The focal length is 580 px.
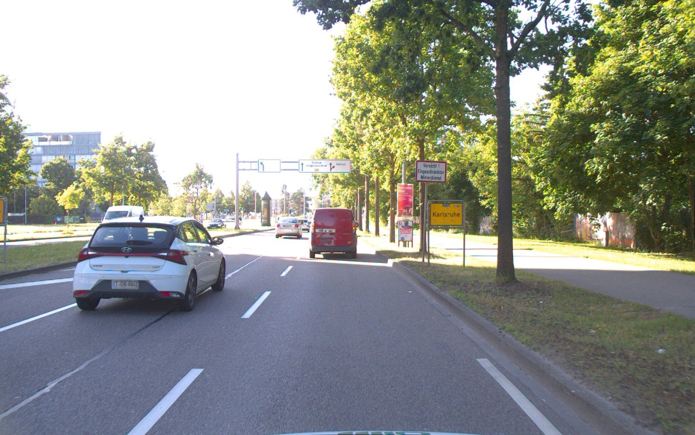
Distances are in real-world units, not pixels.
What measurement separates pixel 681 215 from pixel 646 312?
22.5 m

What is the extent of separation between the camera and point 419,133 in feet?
61.3

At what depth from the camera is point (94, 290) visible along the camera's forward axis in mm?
7936

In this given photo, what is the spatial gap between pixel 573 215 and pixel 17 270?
28664 mm

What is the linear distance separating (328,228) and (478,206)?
111ft

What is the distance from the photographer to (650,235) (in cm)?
3079

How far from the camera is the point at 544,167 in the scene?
29046 millimetres

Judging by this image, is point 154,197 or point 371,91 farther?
point 154,197

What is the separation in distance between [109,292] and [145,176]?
64.7 m

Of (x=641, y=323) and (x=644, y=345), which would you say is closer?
(x=644, y=345)

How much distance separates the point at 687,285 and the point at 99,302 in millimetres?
10176

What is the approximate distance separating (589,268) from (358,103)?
10.7 m

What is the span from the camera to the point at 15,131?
40.3 m

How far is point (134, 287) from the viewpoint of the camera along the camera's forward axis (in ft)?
26.2

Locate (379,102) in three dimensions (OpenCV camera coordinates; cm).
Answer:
(89, -361, 1991)

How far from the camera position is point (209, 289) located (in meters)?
10.9

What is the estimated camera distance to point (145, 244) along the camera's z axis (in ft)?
26.8

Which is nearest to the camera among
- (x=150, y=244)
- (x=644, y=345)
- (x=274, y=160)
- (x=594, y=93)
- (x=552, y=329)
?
(x=644, y=345)

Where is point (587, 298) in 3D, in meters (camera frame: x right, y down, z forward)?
(3.94, 1.35, 9.80)

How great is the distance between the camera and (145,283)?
801 cm

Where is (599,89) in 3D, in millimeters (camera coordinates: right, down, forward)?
(9016, -4345, 21427)

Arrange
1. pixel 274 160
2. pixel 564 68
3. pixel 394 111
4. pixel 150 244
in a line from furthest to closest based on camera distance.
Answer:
pixel 274 160 → pixel 394 111 → pixel 564 68 → pixel 150 244

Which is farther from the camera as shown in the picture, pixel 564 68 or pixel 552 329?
pixel 564 68
